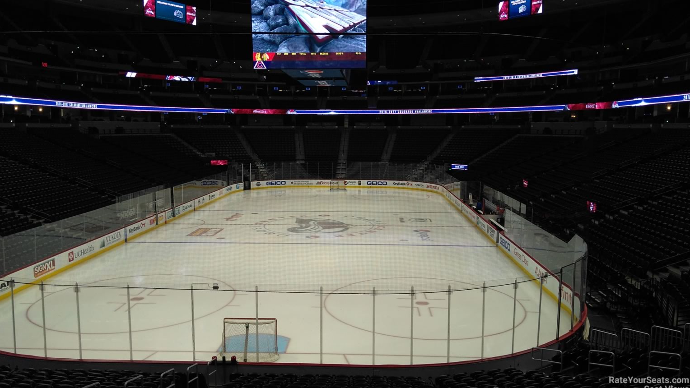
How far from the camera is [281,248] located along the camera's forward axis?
17560 millimetres

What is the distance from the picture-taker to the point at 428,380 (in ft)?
26.1

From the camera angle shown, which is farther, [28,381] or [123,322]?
[123,322]

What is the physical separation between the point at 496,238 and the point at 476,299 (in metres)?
8.26

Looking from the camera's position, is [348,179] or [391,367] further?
[348,179]

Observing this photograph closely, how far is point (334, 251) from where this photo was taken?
56.3ft

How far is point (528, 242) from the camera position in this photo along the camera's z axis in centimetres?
1365

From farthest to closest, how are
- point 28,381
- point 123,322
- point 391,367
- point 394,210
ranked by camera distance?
point 394,210 > point 123,322 > point 391,367 > point 28,381

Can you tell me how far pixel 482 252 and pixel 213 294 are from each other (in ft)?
31.8

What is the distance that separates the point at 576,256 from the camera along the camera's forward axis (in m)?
9.49

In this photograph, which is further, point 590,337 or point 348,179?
point 348,179

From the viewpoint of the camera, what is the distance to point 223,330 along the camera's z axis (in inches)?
374

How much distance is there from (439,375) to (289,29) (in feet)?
55.7

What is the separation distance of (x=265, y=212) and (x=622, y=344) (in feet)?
64.0

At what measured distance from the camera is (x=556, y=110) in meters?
35.9

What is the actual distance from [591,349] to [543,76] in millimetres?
35555

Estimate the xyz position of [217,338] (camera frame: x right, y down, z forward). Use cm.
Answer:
(-257, 292, 951)

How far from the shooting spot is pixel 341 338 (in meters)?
9.62

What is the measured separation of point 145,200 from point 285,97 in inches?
1209

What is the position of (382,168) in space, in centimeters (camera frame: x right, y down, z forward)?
(295, -204, 3717)

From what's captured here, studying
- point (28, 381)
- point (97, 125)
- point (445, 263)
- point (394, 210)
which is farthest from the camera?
point (97, 125)

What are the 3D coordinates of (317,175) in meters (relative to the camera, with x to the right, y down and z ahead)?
(-2.23, -1.46, 37.77)

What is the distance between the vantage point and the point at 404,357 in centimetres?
882
